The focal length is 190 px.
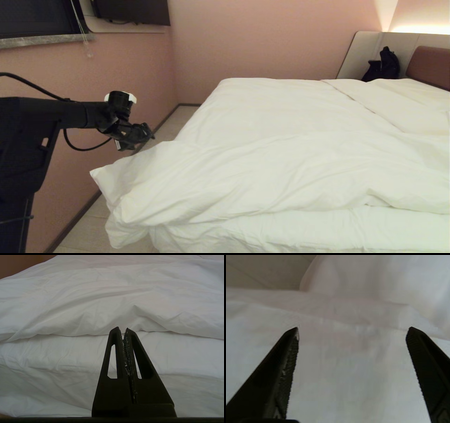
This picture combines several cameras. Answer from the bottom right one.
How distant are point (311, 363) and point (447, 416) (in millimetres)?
108

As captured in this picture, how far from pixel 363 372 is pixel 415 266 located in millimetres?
183

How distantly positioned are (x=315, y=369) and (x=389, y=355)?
61 mm

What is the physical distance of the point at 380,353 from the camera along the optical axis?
152 millimetres

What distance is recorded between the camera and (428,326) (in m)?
0.164

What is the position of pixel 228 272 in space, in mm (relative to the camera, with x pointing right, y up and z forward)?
(-413, 251, 706)

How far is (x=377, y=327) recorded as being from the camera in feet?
0.506

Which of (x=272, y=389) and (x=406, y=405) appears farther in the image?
(x=406, y=405)

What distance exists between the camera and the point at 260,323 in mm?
171

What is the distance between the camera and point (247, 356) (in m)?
0.171

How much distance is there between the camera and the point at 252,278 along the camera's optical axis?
28.89 inches

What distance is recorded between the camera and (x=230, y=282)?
2.329 feet

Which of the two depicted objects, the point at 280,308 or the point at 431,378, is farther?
the point at 280,308

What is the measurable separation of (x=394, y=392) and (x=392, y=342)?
39 millimetres

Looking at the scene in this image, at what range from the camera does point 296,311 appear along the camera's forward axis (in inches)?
6.53

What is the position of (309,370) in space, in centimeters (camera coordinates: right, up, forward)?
(-2.4, -2.6, 16.0)

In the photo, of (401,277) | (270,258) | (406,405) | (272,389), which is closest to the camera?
(272,389)

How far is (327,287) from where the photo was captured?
0.862 ft

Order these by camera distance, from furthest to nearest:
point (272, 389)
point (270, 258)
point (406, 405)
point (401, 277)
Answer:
point (270, 258) > point (401, 277) > point (406, 405) > point (272, 389)

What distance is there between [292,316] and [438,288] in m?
0.214

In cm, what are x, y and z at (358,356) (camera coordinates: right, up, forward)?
(1.7, -1.5, 15.7)

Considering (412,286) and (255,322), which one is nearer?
(255,322)
